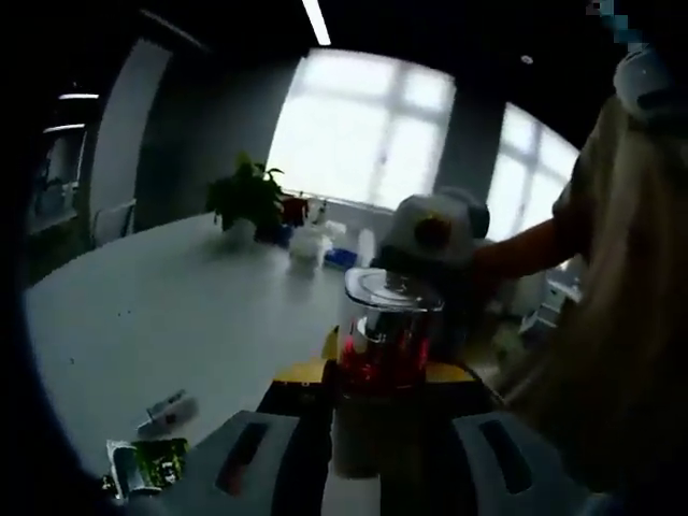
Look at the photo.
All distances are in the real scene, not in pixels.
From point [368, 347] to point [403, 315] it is 2.1cm.
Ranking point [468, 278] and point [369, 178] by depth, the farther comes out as point [369, 178].
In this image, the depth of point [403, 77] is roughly 175.9cm.
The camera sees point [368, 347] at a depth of 8.9cm.
